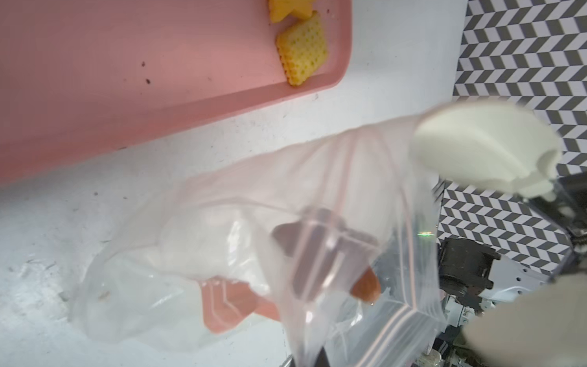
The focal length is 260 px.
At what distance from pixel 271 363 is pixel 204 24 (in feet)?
0.933

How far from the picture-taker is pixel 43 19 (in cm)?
10.4

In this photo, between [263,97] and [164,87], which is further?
[263,97]

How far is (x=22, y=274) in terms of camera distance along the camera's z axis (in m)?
0.111

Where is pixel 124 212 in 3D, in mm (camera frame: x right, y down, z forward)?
(-87, 15, 137)

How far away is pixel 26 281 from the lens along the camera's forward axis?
0.370ft

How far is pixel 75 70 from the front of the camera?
0.373 ft

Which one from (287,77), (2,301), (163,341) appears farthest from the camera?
(287,77)

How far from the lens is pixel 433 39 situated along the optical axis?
0.446m

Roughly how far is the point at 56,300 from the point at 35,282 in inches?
0.50

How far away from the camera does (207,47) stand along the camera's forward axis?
0.508ft

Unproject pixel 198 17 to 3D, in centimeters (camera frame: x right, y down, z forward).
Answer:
(-5.0, -8.2, 14.8)

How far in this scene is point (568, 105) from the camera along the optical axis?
0.535 m

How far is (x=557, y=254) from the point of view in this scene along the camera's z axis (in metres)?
0.625

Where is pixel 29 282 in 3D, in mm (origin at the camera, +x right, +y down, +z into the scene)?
(-114, 40, 113)

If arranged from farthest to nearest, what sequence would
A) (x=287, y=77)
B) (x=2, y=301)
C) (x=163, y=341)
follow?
1. (x=287, y=77)
2. (x=163, y=341)
3. (x=2, y=301)

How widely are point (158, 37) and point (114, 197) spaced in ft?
0.252

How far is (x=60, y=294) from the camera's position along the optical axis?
0.402ft

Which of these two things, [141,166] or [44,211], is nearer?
[44,211]

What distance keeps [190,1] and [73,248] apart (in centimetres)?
12.7

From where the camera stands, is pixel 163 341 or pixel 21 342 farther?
pixel 163 341

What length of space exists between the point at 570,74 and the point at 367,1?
1.713 ft

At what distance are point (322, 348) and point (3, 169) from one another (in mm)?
129
